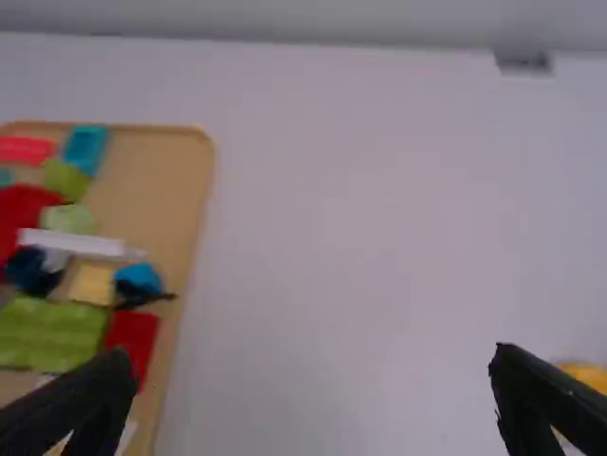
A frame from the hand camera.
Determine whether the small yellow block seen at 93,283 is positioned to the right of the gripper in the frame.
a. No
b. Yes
a.

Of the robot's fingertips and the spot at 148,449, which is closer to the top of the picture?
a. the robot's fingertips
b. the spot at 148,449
a.

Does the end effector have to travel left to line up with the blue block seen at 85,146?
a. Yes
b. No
a.

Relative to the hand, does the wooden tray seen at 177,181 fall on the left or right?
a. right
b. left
b.

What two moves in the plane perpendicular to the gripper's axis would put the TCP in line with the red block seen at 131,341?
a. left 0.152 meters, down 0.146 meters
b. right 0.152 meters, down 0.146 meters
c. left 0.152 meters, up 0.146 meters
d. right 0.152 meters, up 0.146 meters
a.

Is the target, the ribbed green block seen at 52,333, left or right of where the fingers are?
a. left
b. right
a.

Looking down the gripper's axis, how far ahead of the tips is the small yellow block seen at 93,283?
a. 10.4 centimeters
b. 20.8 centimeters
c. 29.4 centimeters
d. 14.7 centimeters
b.

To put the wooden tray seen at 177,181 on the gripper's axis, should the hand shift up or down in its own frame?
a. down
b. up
a.

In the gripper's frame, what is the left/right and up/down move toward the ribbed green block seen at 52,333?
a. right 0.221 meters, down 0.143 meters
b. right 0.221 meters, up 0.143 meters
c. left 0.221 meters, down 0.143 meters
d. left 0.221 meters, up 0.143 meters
c.

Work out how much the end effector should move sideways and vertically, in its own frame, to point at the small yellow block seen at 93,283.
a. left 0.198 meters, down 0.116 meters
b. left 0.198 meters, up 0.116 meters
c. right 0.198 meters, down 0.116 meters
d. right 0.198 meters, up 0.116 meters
a.

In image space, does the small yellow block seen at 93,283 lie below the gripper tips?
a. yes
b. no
b.

